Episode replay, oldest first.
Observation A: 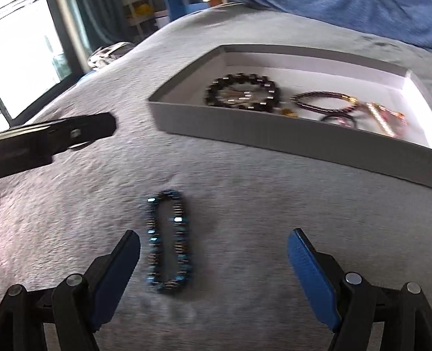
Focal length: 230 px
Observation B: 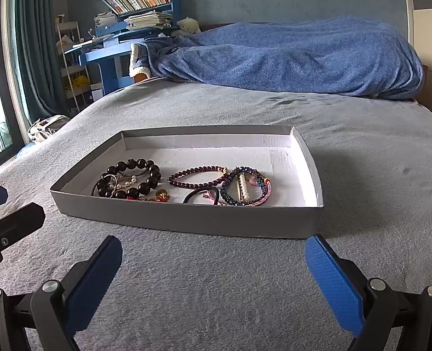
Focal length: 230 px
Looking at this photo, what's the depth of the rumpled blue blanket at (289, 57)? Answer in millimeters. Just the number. 834
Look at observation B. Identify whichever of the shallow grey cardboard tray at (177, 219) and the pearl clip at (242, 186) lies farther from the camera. pearl clip
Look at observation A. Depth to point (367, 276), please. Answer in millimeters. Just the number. 102
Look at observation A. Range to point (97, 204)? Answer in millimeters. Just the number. 172
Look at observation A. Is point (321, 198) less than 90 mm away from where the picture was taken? no
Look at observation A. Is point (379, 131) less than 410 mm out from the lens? yes
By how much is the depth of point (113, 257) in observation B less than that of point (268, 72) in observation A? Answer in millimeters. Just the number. 196
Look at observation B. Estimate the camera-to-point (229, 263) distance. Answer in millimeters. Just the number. 174
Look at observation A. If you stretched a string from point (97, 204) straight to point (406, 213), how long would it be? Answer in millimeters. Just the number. 243
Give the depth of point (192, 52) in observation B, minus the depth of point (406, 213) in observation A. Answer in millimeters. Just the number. 843
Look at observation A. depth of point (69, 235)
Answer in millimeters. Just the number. 151
